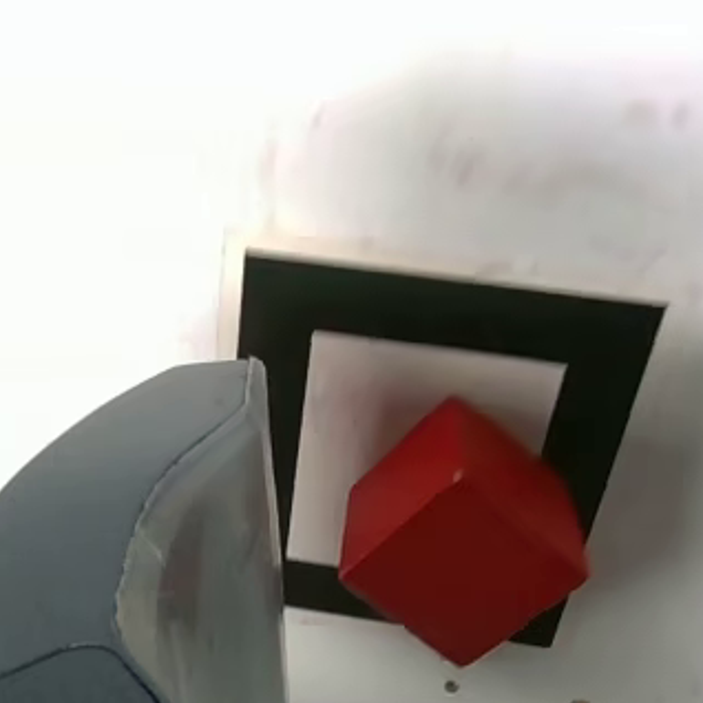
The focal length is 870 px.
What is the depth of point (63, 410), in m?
0.235
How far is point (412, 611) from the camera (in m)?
0.201
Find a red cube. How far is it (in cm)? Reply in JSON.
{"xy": [463, 542], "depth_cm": 18.8}
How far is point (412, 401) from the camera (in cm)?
21.7
